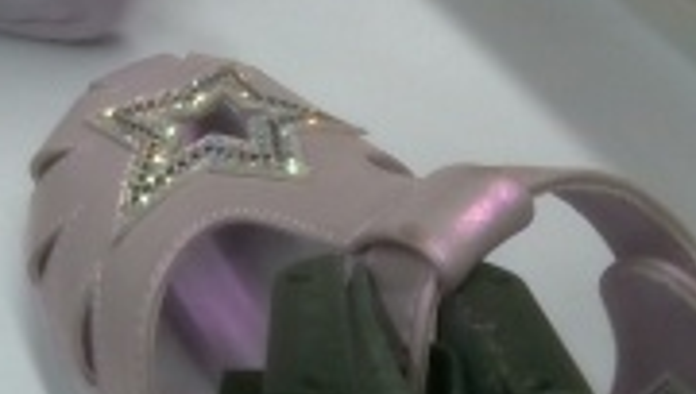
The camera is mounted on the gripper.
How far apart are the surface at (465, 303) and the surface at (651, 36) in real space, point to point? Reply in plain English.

roughly 17.0 centimetres

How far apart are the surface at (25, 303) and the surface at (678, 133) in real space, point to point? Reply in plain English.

roughly 16.3 centimetres

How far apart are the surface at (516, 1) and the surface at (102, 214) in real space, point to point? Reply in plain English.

roughly 14.8 centimetres

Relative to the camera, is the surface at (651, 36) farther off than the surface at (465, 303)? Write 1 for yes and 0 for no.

1

